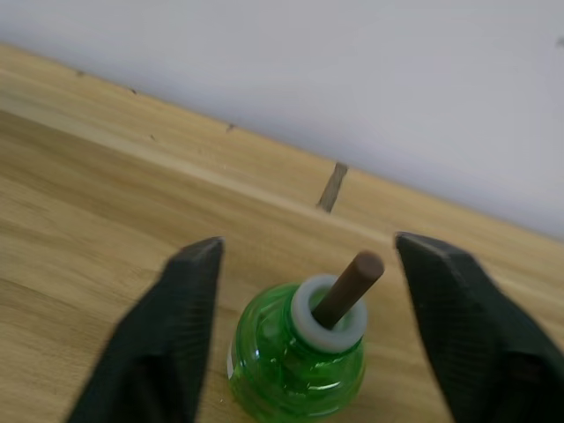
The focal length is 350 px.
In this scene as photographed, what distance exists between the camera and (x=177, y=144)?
19.7cm

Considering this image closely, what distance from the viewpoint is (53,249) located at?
134 mm

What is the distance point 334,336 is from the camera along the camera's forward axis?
0.284 feet

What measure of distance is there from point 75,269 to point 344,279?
0.108 meters

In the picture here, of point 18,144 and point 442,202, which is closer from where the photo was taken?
point 18,144

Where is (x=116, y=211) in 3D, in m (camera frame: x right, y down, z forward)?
(-0.074, 0.001, 0.155)

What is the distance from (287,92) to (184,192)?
103 mm

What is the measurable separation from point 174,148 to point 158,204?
4.3cm

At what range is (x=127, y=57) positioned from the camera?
234 mm

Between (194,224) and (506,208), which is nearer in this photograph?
(194,224)

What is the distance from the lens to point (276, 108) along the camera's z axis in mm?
239

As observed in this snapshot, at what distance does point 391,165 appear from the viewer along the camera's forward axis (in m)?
0.254

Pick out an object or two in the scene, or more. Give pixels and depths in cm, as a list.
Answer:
- green liquid bottle [298,357]: 9.0 cm

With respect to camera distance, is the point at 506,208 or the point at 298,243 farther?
the point at 506,208

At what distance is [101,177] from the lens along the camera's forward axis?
166mm

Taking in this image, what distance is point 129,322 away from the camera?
0.068 metres

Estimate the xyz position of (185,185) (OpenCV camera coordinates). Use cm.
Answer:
(-4.9, -1.3, 17.8)

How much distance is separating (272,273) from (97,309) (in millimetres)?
72
